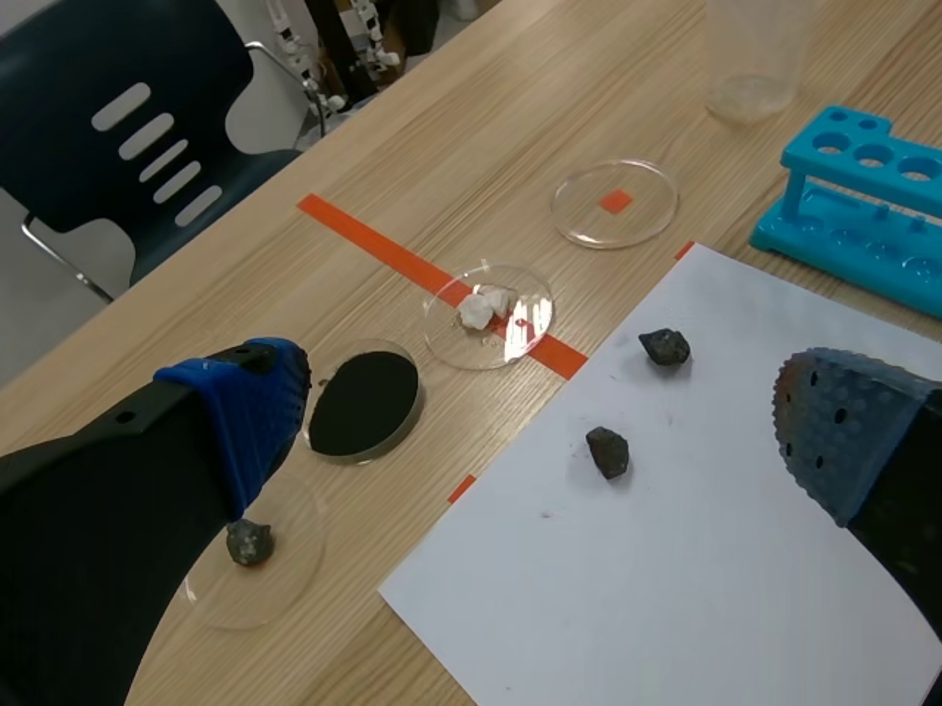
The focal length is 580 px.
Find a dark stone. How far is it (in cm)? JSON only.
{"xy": [249, 542], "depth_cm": 32.6}
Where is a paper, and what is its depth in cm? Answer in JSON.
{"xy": [692, 587], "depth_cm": 27.4}
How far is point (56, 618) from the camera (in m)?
0.064
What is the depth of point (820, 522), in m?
0.276
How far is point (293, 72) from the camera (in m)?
1.778
